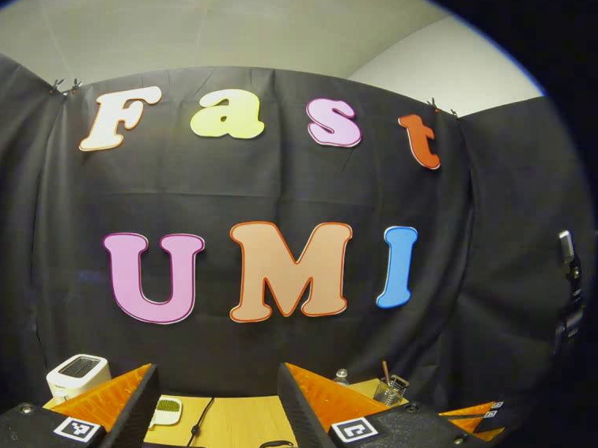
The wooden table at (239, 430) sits 434 mm from the camera.
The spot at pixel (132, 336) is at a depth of 538 mm.
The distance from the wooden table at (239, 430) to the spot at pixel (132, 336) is 440 mm.
